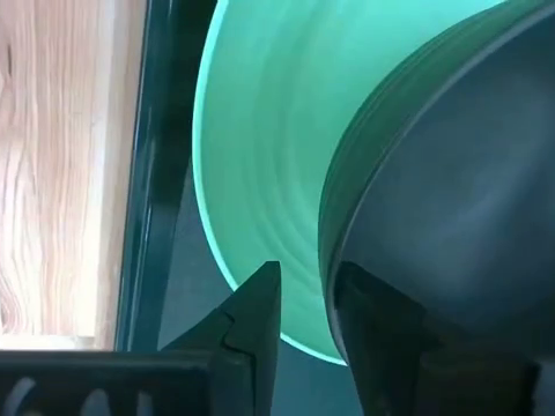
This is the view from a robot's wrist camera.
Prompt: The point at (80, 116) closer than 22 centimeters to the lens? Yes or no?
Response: Yes.

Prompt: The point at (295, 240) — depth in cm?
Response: 16.8

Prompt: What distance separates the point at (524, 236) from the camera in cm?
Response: 15.4

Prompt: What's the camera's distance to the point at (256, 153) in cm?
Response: 14.3

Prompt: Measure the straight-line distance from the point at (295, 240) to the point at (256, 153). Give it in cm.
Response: 4.6

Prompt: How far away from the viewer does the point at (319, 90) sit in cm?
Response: 15.5

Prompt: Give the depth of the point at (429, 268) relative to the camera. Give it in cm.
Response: 15.2

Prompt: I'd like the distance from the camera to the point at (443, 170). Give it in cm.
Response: 13.9

